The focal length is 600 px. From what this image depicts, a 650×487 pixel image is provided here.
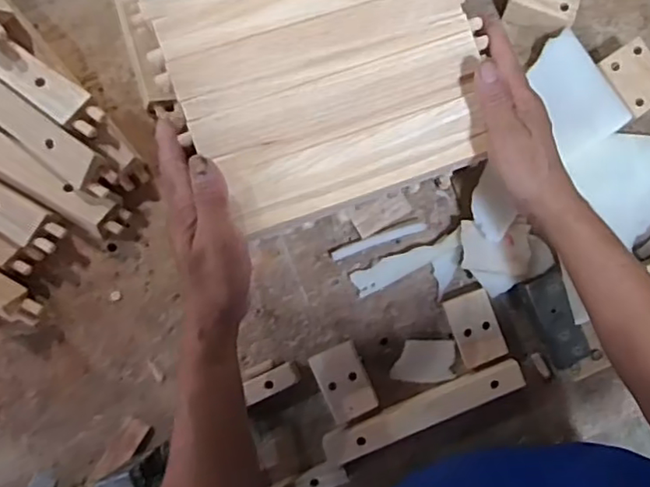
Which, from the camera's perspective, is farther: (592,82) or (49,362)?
(49,362)

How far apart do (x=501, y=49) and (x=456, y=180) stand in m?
0.18

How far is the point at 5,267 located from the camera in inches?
27.18

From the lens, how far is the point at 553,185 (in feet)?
1.54

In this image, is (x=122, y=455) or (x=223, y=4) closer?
(x=223, y=4)

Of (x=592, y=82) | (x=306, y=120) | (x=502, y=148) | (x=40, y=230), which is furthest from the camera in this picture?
(x=40, y=230)

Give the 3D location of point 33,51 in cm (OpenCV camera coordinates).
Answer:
(-28.0, -18.8, 69.7)

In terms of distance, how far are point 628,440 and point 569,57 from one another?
17.08 inches

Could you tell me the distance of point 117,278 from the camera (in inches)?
27.70

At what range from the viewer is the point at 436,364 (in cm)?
65.4

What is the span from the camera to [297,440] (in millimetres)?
679

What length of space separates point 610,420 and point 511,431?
12.0 cm

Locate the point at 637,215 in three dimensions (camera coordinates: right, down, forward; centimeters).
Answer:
(33.7, -3.2, 60.4)

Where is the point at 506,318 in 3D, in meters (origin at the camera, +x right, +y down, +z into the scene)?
(0.204, 0.084, 0.647)

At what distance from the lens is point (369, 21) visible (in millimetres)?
531

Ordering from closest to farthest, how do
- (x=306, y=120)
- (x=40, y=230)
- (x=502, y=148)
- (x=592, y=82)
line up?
(x=502, y=148)
(x=306, y=120)
(x=592, y=82)
(x=40, y=230)

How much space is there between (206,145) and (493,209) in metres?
0.28

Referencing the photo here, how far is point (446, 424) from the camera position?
2.060 feet

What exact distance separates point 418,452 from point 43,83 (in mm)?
524

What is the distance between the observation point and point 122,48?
0.71 metres

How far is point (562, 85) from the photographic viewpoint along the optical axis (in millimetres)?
633

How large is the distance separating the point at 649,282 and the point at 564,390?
25.2cm
